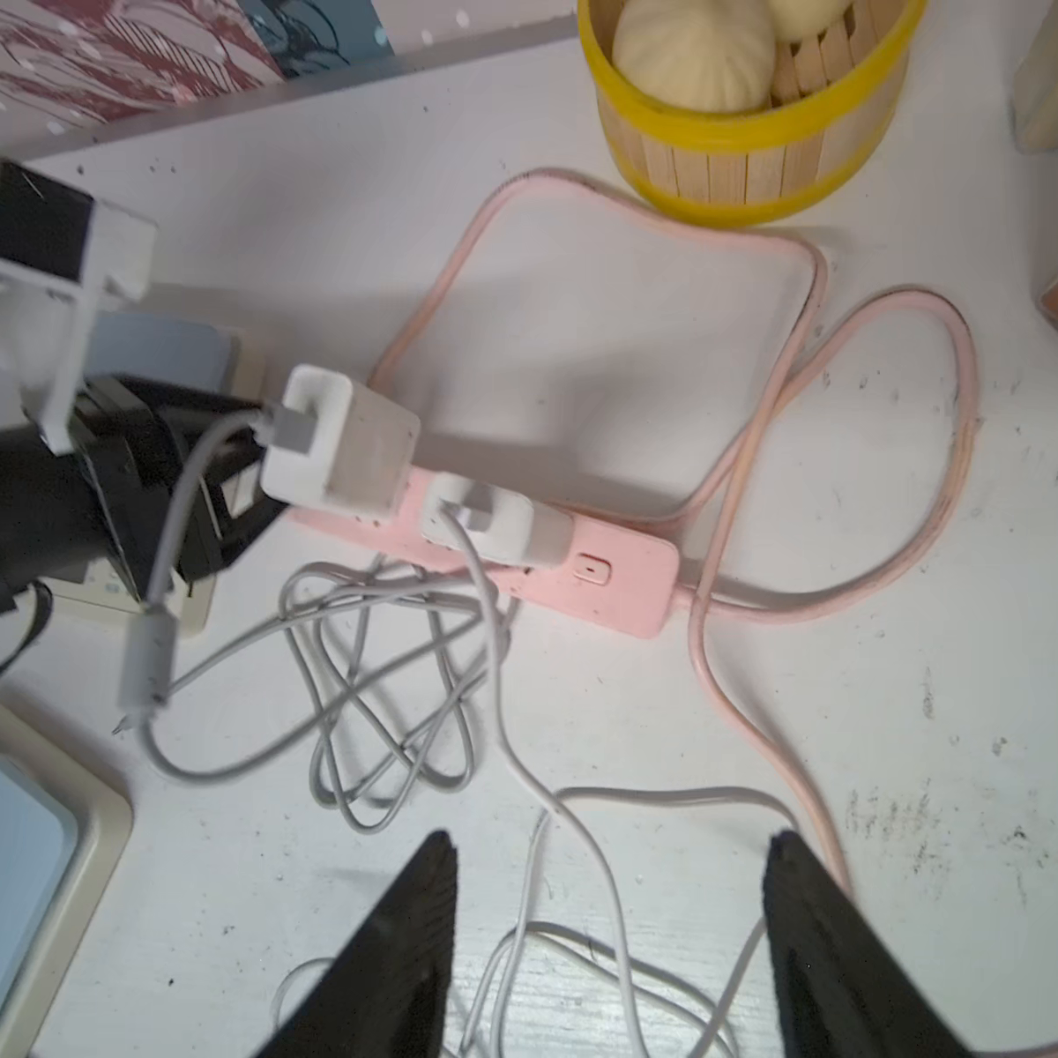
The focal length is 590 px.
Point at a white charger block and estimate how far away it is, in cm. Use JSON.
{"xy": [349, 475], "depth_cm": 24.7}
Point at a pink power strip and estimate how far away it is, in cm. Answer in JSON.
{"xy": [614, 582], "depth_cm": 28.0}
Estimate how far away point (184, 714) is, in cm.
34.3
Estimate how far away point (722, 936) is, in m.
0.269
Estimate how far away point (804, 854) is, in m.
0.086
